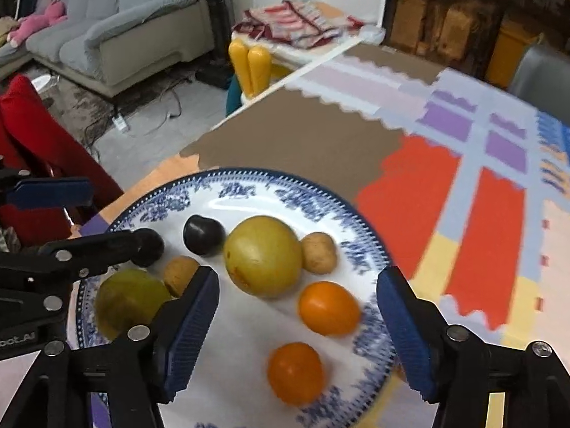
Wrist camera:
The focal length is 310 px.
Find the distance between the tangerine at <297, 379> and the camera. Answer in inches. 5 in.
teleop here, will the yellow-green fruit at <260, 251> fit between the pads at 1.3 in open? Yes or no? No.
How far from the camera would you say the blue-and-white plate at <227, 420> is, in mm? 130 mm.
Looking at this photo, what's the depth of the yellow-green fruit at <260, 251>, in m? 0.16 m.
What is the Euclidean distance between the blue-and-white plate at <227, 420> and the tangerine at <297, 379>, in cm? 5 cm.
